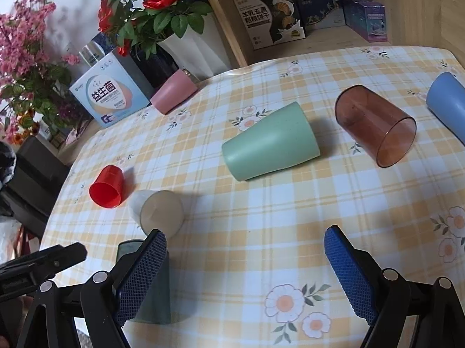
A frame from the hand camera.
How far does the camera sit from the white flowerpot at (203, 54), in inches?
The white flowerpot at (203, 54) sits about 17.6 in away.
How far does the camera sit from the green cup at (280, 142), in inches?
The green cup at (280, 142) sits about 9.1 in away.
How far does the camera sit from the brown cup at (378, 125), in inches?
The brown cup at (378, 125) sits about 7.5 in away.
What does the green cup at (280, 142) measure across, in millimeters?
My estimate is 61 mm.
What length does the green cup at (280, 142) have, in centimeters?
Probably 10.4 cm.
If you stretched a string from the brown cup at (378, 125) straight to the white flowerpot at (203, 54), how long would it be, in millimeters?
Just about 418 mm.
